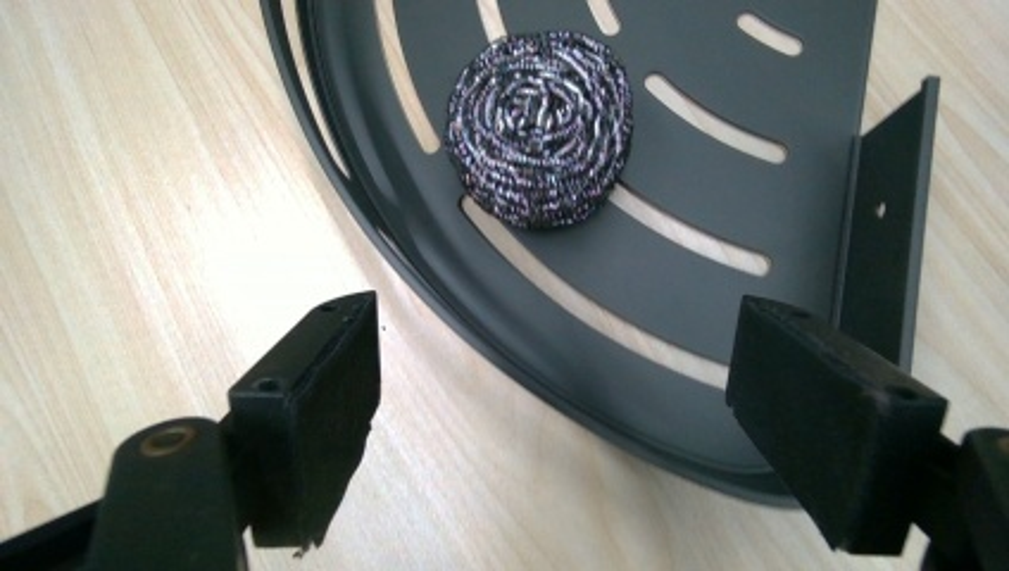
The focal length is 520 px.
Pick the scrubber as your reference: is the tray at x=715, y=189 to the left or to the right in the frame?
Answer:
right
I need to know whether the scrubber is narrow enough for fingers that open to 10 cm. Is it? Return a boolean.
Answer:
true
